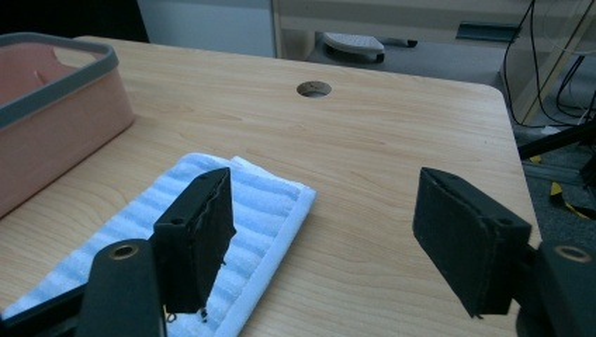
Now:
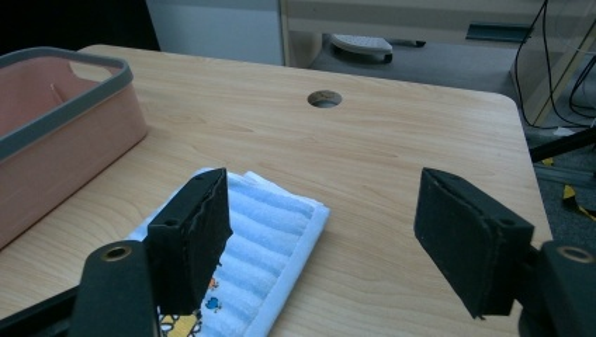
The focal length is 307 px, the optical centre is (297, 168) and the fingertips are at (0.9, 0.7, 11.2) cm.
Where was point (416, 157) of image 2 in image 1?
[404, 145]
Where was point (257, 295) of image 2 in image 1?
[241, 275]
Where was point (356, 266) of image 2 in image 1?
[342, 248]
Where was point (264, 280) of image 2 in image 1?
[249, 260]
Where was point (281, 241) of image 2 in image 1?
[266, 223]
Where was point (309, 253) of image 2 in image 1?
[295, 235]
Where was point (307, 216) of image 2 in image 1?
[293, 198]
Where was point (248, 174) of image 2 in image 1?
[234, 159]
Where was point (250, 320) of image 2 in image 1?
[234, 300]
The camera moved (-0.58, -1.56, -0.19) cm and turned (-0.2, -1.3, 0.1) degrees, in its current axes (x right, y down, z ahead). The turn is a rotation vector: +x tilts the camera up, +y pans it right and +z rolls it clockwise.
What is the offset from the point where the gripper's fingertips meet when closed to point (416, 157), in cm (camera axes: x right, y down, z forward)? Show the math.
Same point in image 1: (404, 145)
Lens distortion: small, but the point shifts too little to triangulate reliably
Depth by eye ≈ 33.4 cm
Right of the camera ≈ 13.1 cm
Down from the camera ≈ -1.1 cm
From the fingertips = (right, down, depth) - fingertips = (13.1, -1.1, 33.4) - (0.9, 0.7, 11.2) = (12.2, -1.8, 22.2) cm
Would closing now pinch that exact spot? no
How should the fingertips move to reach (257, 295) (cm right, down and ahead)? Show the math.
Same point in image 1: (241, 275)
Lens distortion: small
With the camera's turn undone = (241, 275) rotated by (0.2, 1.3, -0.1) degrees = (248, 273)
Shift in y = 273 - 295 = -22 px
Pixels from centre = 273 - 168 = 105 px
Depth = (focal length · move down - pixels from centre · move ahead) / shift = (307 · (-1.56) - 105 · (-0.19)) / (-22) = (-478.92 - (-19.95)) / (-22) = -458.97 / (-22) = 20.9 cm
Right of the camera ≈ -2.7 cm
Down from the camera ≈ 8.8 cm
From the fingertips = (right, down, depth) - fingertips = (-2.7, 8.8, 20.9) - (0.9, 0.7, 11.2) = (-3.6, 8.1, 9.7) cm
Would closing now pinch that exact spot? no
